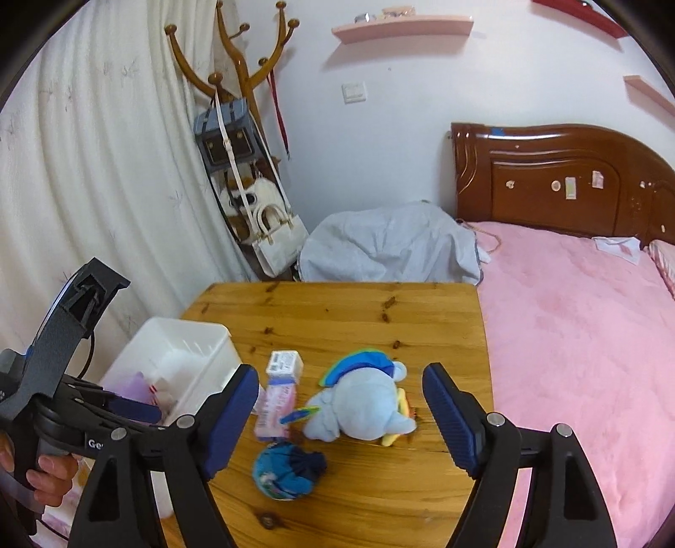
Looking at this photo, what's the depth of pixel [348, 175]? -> 107.1 cm or so.
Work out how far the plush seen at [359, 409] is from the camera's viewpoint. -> 24.8 cm.
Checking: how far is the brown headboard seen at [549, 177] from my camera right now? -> Approximately 68.5 cm.
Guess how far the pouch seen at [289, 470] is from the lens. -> 22.3 cm from the camera.
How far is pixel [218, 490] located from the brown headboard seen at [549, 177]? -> ~123.0 cm
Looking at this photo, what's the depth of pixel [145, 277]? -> Somewhere near 51.8 cm.
